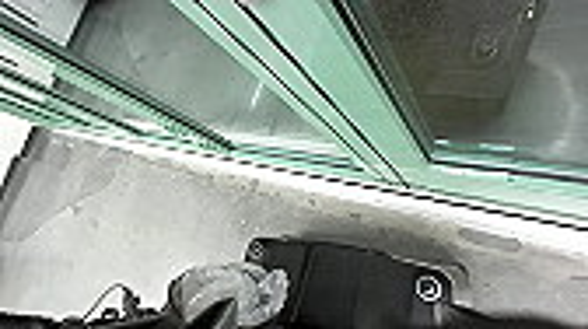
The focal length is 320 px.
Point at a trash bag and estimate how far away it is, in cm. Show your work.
Position in the image: (236, 281)
Endpoints: (169, 294), (285, 294)
Size in the image = 285 − 169 = 116 px
Actual size ≈ 26.9 cm
Distance = focal length × actual size ÷ size in the image = 320 × 26.9 ÷ 116 = 74.2 cm
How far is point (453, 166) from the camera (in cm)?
80.4
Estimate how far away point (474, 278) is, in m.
0.91
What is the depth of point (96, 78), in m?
1.02
